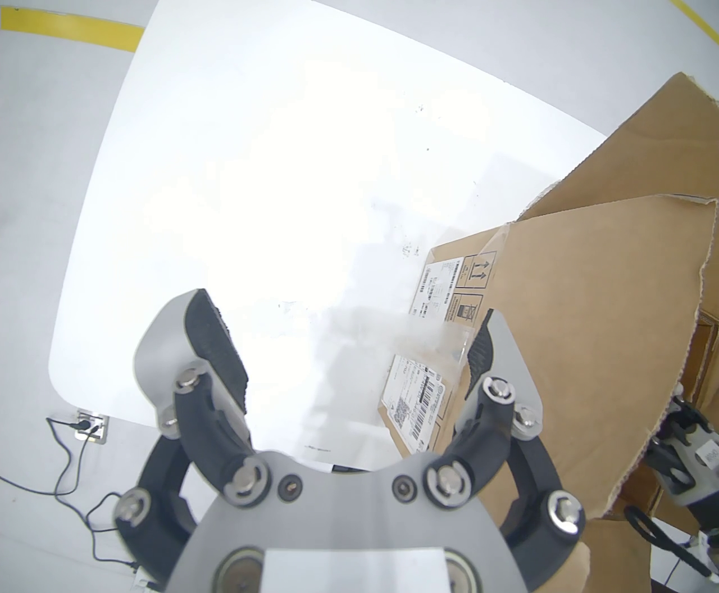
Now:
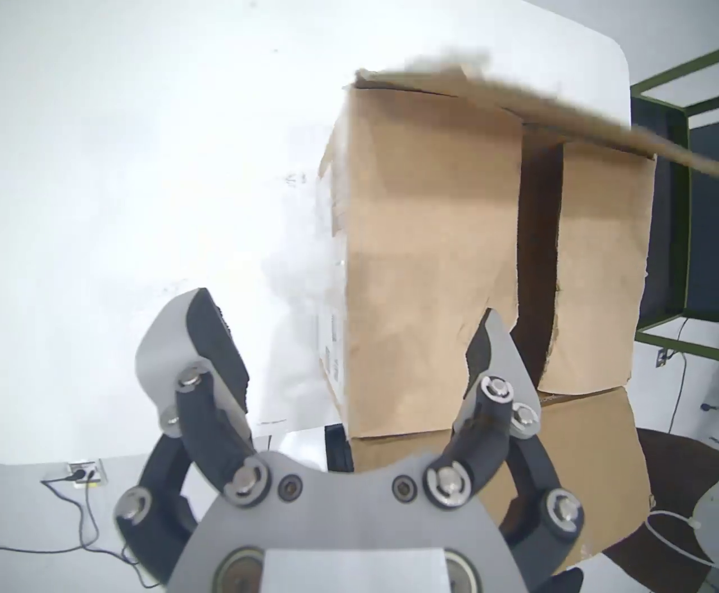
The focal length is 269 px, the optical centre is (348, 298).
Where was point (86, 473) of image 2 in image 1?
[91, 426]
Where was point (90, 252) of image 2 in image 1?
[232, 257]
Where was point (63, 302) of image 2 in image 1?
[194, 288]
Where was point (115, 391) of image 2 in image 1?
hidden
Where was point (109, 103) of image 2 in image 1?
[291, 150]
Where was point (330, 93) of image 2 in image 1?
[458, 192]
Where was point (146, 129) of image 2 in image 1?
[311, 179]
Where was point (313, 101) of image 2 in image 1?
[443, 195]
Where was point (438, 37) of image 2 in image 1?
[557, 169]
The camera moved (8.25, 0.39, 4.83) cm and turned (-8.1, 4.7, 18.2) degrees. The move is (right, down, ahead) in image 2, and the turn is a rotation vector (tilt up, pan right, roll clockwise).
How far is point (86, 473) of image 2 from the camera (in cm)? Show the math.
Match in image 1: (91, 426)
Lens distortion: too large to triangulate
Depth by eye ≈ 80.2 cm
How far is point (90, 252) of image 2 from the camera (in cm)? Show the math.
Match in image 1: (232, 257)
Lens distortion: too large to triangulate
Depth by eye ≈ 26.4 cm
